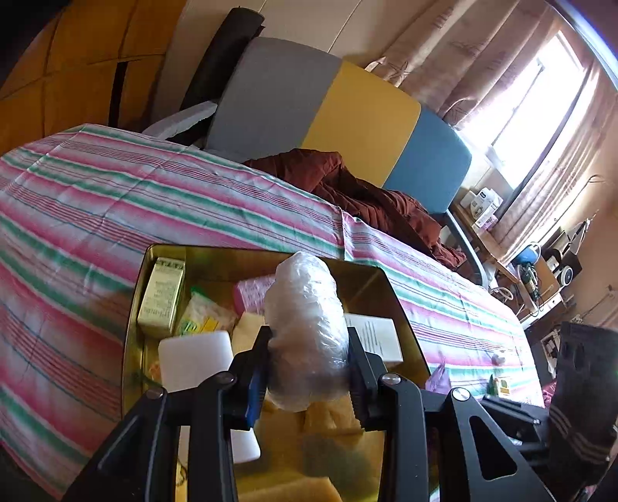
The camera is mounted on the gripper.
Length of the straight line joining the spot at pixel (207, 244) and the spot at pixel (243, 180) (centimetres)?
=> 17.3
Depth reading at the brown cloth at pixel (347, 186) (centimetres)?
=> 57.9
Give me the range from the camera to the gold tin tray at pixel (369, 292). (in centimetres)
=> 30.9
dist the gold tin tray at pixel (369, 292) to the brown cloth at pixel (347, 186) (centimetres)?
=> 36.6
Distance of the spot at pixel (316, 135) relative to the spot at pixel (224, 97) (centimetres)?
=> 39.9
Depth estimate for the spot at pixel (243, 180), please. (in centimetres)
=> 39.1
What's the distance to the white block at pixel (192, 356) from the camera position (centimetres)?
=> 14.3
